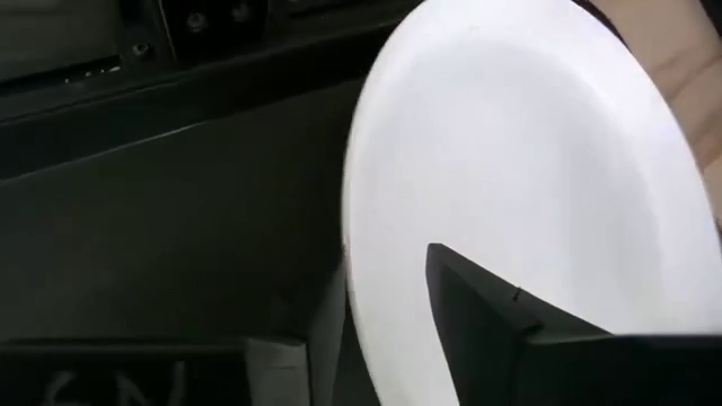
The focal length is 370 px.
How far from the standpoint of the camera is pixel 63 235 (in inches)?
5.50

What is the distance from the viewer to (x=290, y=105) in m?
0.175

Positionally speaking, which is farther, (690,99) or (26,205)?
(690,99)

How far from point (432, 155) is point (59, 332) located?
15.6cm

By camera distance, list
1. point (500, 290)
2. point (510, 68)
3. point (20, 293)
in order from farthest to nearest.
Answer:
point (510, 68)
point (20, 293)
point (500, 290)

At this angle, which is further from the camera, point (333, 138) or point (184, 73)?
point (333, 138)

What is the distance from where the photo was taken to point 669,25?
12.24 inches

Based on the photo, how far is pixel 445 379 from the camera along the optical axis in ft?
0.461

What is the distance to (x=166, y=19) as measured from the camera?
0.133 m

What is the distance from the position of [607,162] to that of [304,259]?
0.162 metres

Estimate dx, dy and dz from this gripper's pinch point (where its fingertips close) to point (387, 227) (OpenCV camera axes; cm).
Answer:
(0.0, -1.0, 3.2)

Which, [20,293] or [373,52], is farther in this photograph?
[373,52]

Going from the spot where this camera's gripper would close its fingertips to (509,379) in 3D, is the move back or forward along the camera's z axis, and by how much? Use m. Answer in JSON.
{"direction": "back", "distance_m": 0.046}

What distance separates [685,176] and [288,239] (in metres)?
0.197

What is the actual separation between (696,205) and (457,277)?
17.3 centimetres

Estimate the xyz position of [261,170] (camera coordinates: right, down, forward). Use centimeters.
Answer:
(-4.4, -1.5, 16.4)

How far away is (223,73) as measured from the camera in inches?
6.04

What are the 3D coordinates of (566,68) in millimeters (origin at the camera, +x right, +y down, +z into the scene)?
(101, -66, 177)

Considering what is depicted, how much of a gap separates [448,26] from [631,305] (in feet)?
0.499

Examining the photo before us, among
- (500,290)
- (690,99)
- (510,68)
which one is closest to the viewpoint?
(500,290)

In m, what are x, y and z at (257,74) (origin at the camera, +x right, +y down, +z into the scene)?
(-0.045, -0.057, 0.161)

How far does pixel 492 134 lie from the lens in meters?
0.170

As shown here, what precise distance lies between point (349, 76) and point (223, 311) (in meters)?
0.127

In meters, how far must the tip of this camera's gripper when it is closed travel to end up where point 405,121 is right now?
0.062

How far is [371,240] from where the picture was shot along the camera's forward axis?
0.136 metres

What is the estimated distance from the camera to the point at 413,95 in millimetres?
143

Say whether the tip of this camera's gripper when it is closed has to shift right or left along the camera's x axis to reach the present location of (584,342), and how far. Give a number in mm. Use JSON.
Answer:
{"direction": "right", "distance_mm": 19}
